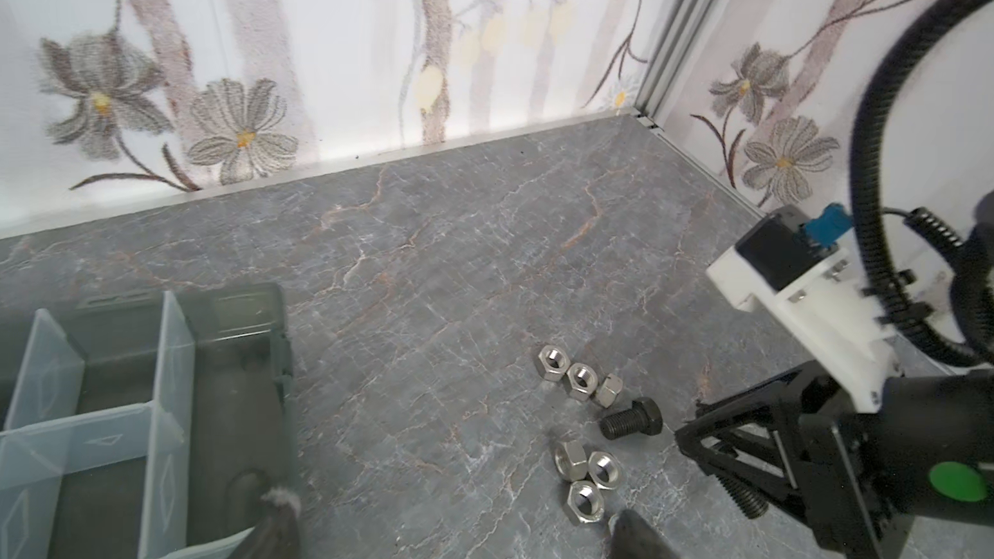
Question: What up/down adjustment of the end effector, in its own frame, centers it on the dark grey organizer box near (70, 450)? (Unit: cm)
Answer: 9.0cm down

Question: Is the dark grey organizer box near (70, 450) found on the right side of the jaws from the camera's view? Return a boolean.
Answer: false

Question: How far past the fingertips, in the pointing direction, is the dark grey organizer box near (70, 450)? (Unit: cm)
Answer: about 10.3cm

